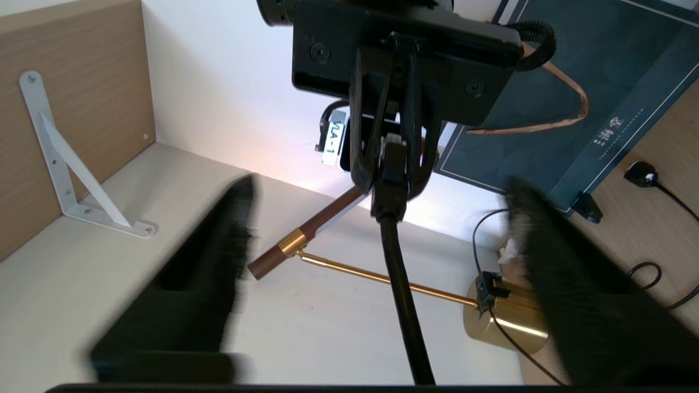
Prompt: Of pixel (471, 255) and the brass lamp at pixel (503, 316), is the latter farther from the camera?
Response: no

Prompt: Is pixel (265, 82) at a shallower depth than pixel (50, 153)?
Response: no

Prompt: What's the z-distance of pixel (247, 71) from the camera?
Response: 66.7 cm

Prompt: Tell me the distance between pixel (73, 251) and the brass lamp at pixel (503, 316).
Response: 70.0 cm

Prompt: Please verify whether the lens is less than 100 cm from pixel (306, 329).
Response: yes

